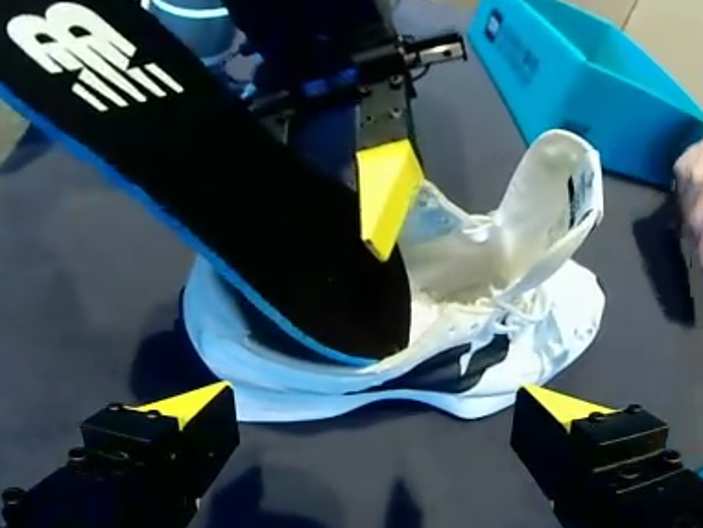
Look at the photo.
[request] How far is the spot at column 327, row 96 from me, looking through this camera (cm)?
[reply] 18.0cm
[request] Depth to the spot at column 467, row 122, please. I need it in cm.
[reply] 44.4cm
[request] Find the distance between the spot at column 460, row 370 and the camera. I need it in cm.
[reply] 20.4cm
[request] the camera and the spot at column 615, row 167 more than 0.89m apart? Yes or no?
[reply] no
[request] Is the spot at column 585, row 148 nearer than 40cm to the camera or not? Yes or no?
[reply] yes
